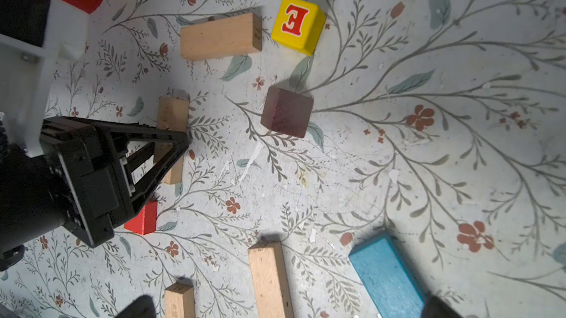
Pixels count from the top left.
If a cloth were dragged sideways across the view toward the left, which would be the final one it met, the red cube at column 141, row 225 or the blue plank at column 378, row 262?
the red cube
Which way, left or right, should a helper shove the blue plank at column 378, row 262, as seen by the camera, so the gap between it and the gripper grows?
right
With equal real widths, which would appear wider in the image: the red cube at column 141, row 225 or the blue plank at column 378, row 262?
the blue plank
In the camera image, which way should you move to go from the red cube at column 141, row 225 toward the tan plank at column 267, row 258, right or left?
right
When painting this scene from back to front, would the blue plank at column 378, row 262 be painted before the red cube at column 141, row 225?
no
